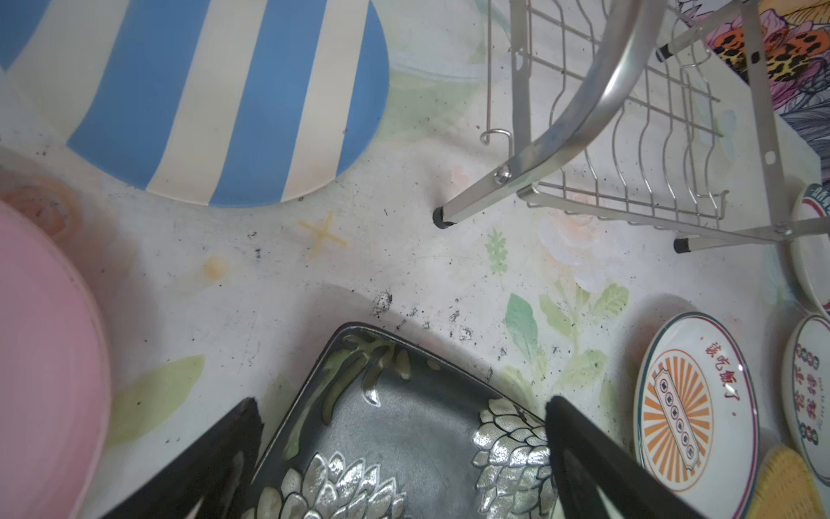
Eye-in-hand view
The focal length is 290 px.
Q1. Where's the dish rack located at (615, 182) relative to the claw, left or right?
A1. right

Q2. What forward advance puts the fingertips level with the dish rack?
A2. about 243 mm

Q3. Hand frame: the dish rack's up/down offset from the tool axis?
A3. up: 10 mm

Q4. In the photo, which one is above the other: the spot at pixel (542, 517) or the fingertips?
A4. the fingertips

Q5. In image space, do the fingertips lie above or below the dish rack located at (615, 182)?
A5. below

